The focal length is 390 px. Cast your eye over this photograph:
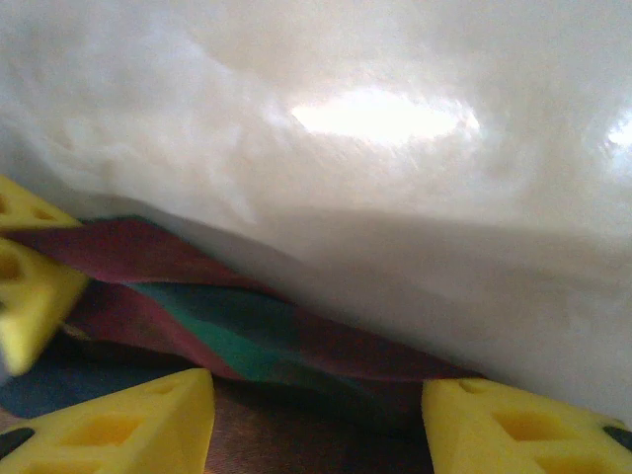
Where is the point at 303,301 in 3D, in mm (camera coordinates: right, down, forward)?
(-3, 17, 107)

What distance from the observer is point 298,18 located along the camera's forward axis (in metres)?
0.08

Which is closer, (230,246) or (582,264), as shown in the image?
(582,264)

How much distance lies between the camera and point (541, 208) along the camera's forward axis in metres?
0.07

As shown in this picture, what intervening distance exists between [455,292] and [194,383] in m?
0.06

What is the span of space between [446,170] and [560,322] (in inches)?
1.56

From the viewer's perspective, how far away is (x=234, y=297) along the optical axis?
107 mm

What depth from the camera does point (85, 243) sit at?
109mm

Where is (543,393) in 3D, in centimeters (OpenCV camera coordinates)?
(5.2, 3.5, 8.7)

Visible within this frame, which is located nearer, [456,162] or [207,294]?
[456,162]

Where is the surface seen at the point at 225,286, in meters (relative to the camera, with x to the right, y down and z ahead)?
(-0.026, 0.013, 0.110)

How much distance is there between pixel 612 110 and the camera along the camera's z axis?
6.4 centimetres

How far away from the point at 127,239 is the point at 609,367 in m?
0.12

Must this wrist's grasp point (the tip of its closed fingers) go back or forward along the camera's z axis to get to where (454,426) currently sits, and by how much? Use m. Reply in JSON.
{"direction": "back", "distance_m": 0.019}

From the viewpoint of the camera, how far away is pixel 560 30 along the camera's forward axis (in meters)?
0.06

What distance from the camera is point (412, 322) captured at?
9.5 cm

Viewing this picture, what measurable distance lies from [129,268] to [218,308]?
26 millimetres

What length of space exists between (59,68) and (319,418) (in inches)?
5.02

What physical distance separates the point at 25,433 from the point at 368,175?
79mm

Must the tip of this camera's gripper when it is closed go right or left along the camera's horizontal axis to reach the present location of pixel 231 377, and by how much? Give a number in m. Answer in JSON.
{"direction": "left", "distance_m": 0.026}

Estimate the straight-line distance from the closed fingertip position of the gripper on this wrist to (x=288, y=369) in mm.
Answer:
17

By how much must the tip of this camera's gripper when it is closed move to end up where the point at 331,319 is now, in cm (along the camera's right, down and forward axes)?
(0.3, -1.4, 1.2)

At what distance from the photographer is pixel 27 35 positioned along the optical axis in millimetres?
116

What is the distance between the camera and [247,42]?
0.286 ft
